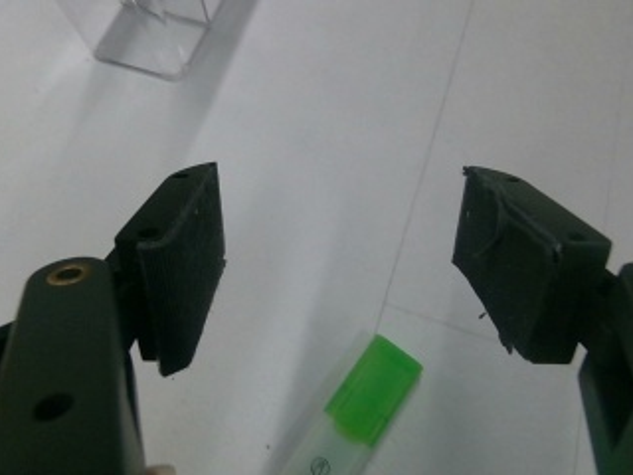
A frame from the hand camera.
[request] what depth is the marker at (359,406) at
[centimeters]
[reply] 17.6 cm
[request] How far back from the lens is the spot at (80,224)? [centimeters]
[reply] 21.5 cm
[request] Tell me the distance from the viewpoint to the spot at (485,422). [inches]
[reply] 7.2 in
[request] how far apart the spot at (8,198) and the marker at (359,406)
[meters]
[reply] 0.204 m
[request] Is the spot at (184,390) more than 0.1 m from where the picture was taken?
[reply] yes
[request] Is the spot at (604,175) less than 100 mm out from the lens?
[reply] no
